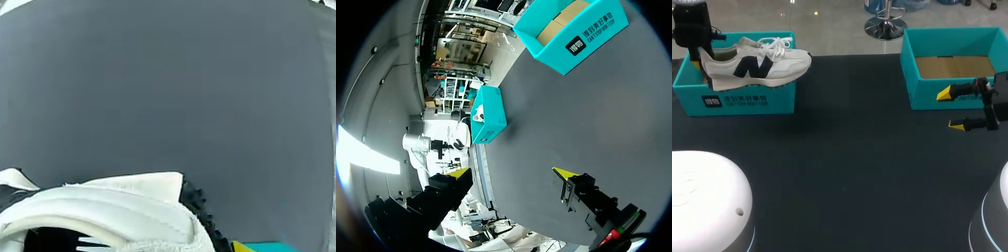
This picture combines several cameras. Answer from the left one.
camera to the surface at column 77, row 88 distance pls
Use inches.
16.9 in
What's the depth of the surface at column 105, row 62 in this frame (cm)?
43.9 cm
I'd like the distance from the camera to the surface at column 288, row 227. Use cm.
31.8 cm
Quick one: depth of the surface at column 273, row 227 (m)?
0.322 m
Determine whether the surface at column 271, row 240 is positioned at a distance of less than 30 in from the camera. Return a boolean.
true
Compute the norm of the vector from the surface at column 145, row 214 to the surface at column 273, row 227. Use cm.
35.2 cm
